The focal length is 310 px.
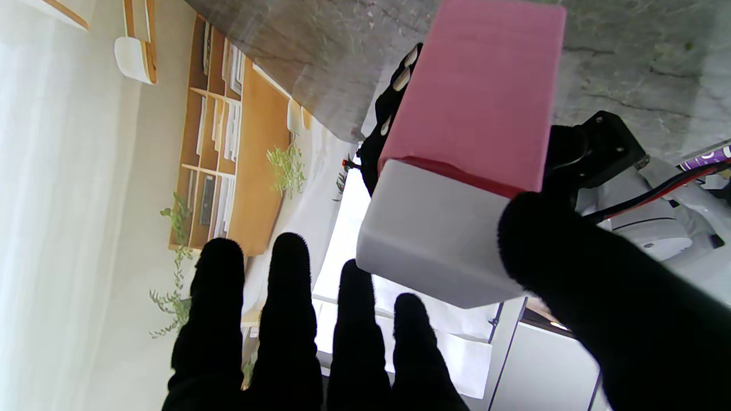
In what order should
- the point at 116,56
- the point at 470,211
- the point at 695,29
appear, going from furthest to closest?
1. the point at 116,56
2. the point at 695,29
3. the point at 470,211

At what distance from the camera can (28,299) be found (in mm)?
277

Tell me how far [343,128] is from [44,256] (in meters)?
0.671

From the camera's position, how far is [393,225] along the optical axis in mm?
96

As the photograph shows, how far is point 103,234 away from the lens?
1.096ft

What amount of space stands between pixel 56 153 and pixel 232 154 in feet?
0.791

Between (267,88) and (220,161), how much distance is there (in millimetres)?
207

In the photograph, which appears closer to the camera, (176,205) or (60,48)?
(60,48)

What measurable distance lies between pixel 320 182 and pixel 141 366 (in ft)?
1.819

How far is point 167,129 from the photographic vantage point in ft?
1.326

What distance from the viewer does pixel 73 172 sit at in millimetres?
306

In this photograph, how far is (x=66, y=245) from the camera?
0.303 meters

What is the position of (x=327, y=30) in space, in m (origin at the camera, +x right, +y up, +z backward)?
(-0.039, 0.226, -0.396)

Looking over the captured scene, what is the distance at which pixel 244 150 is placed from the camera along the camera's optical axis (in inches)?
21.51

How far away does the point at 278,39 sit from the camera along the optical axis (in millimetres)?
458

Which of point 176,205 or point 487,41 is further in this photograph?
point 176,205

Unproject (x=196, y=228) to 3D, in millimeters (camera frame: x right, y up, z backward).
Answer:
(-235, -30, -453)

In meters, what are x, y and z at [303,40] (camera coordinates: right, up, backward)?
(-0.077, 0.238, -0.442)

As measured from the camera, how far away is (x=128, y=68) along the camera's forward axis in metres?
0.357

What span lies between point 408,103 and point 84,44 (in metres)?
0.379

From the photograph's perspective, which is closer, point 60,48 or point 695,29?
point 695,29

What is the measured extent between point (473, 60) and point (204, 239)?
1.493ft

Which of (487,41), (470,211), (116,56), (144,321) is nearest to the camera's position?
(470,211)
